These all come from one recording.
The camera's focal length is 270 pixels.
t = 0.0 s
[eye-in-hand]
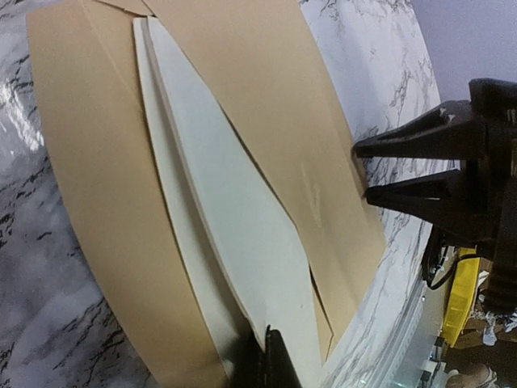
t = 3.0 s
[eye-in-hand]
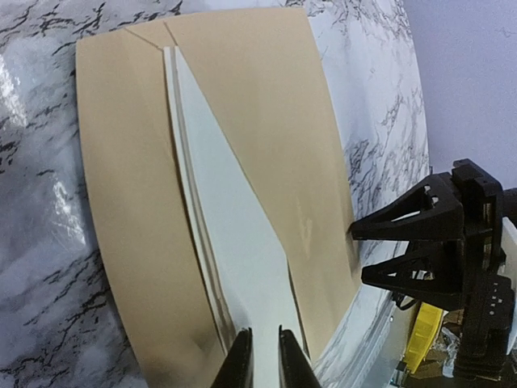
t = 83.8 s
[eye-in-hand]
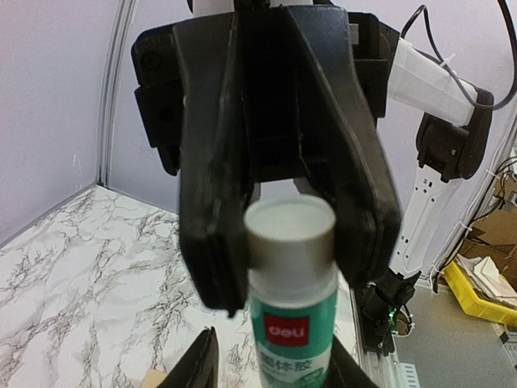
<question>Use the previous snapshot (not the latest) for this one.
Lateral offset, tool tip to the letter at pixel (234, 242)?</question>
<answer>Close to 1.3 centimeters to the left.</answer>
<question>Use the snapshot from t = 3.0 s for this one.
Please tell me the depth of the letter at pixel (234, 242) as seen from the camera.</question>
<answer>10.9 centimeters.</answer>
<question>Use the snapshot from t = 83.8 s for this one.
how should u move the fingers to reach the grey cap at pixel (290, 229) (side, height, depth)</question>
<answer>0.3 centimeters to the right, 6.4 centimeters up and 2.4 centimeters back to reach the grey cap at pixel (290, 229).</answer>
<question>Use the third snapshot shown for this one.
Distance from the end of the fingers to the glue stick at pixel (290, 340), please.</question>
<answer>Roughly 4.9 centimeters.</answer>
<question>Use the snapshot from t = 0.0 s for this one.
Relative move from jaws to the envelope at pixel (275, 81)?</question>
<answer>The envelope at pixel (275, 81) is 0.4 centimeters to the right, 8.7 centimeters up and 6.8 centimeters forward.</answer>
